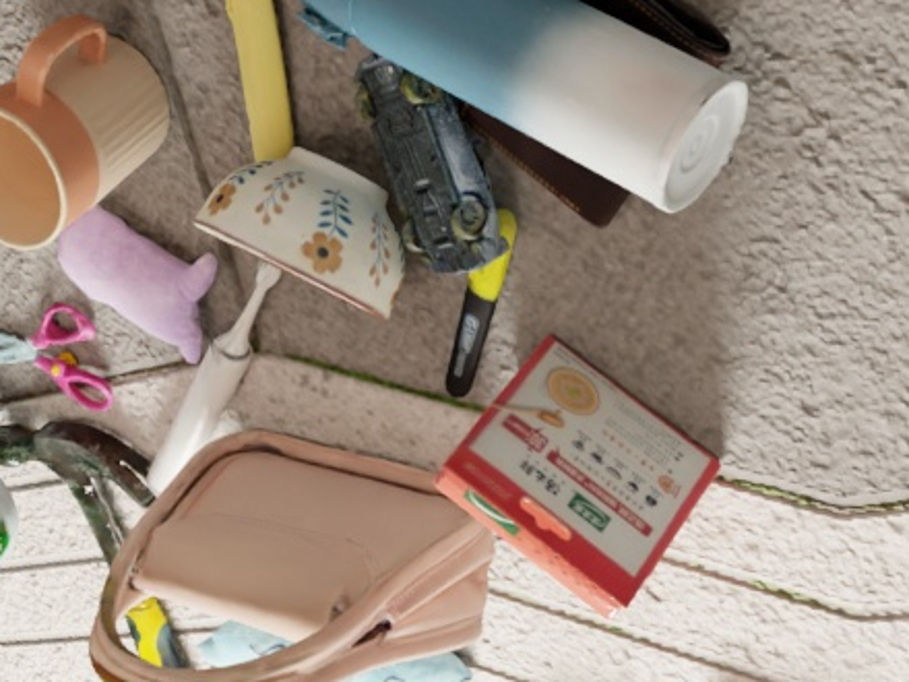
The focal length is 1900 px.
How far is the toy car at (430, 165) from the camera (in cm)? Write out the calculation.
Edge pixels: (385, 59), (447, 273)
Physical size across the view ≈ 11.1 cm
Size in pixels = √((447 − 385)² + (273 − 59)²) = 223 px
Depth = focal length × physical size ÷ size in pixels = 1900 × 11.1 ÷ 223 = 94.6 cm
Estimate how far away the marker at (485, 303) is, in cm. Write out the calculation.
Edge pixels: (506, 209), (451, 396)
Physical size across the view ≈ 10.3 cm
Size in pixels = √((506 − 451)² + (396 − 209)²) = 195 px
Depth = focal length × physical size ÷ size in pixels = 1900 × 10.3 ÷ 195 = 100.4 cm
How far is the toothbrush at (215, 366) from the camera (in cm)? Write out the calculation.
Edge pixels: (274, 265), (159, 494)
Physical size across the view ≈ 15.3 cm
Size in pixels = √((274 − 159)² + (494 − 265)²) = 256 px
Depth = focal length × physical size ÷ size in pixels = 1900 × 15.3 ÷ 256 = 113.6 cm
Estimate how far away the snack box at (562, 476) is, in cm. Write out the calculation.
Edge pixels: (485, 407), (671, 543)
Physical size across the view ≈ 11.6 cm
Size in pixels = √((671 − 485)² + (543 − 407)²) = 230 px
Depth = focal length × physical size ÷ size in pixels = 1900 × 11.6 ÷ 230 = 95.8 cm
